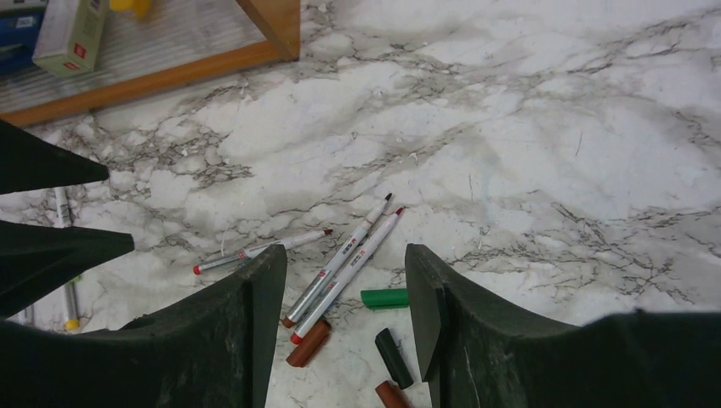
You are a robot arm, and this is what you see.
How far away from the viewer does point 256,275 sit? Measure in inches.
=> Around 4.2 in.
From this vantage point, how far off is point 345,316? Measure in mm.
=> 288 mm from the camera.
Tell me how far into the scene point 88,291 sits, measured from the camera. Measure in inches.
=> Estimated at 14.6 in.
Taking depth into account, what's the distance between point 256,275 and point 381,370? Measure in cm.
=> I'd say 19.7 cm.
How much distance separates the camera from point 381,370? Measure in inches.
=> That's 10.6 in.
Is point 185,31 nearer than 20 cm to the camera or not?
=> No.
